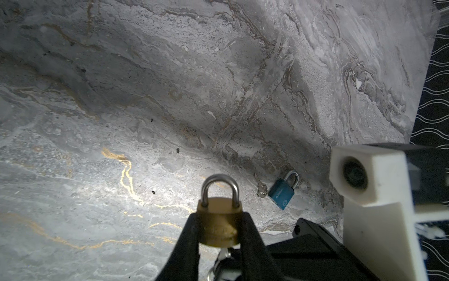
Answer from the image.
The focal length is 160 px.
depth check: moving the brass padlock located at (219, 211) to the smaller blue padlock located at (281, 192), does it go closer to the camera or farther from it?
Farther.
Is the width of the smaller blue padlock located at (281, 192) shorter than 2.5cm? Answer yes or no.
No.
